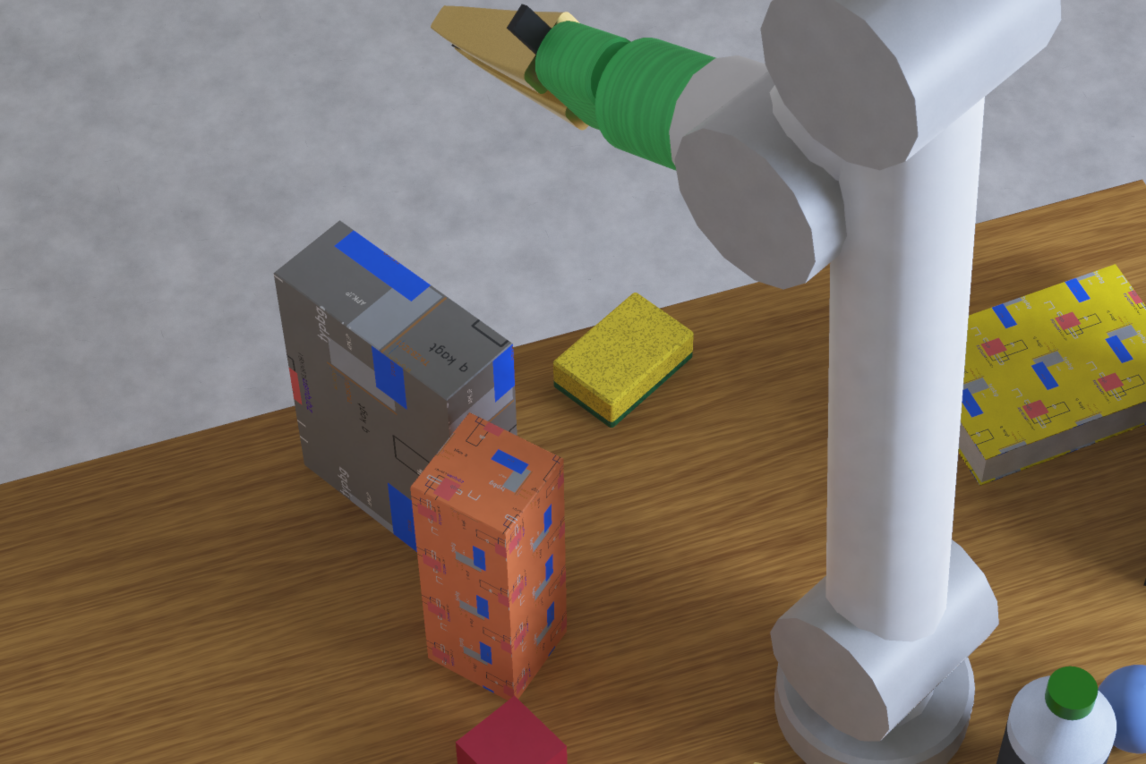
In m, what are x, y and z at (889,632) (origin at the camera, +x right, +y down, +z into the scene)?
(0.191, 0.151, 1.520)

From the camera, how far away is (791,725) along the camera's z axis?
1617mm

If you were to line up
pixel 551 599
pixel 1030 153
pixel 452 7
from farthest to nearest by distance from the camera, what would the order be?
pixel 1030 153 > pixel 551 599 > pixel 452 7

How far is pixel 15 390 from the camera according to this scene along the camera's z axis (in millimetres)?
2813

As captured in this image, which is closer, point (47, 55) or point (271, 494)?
point (271, 494)

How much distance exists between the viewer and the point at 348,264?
161.3 centimetres

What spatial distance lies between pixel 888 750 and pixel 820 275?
16.58 inches

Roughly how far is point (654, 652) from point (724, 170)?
1.623 ft

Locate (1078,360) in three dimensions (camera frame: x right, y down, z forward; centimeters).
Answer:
(35.8, -1.5, 178.9)

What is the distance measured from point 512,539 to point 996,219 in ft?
1.890

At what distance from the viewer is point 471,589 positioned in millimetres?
1576

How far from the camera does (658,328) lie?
1.813 meters

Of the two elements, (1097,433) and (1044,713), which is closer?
(1044,713)

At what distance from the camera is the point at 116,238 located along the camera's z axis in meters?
2.946

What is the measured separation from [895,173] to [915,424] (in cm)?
19.4

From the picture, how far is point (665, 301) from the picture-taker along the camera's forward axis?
2.881 metres

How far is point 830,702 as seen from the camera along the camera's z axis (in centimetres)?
157.7
